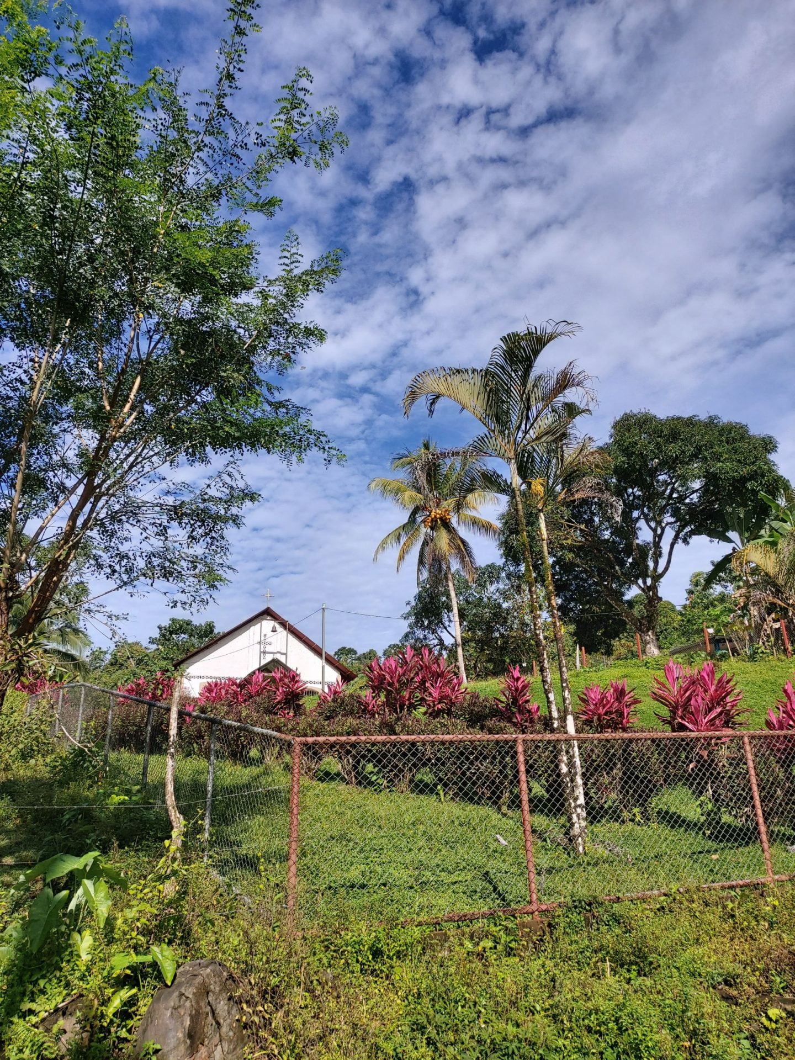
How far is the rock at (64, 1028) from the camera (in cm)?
302.3
